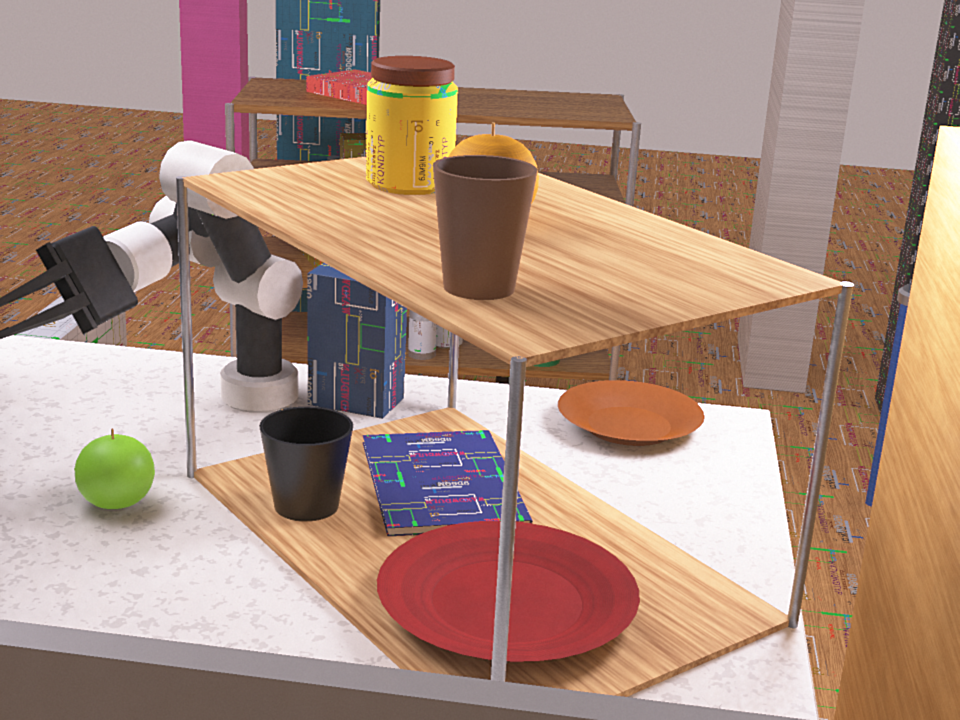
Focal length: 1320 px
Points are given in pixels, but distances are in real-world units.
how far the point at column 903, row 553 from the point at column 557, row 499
0.37m
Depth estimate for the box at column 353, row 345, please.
1.39m
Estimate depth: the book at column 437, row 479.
1.25m
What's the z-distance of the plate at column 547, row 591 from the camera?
1.09m
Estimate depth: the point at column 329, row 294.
1.38m
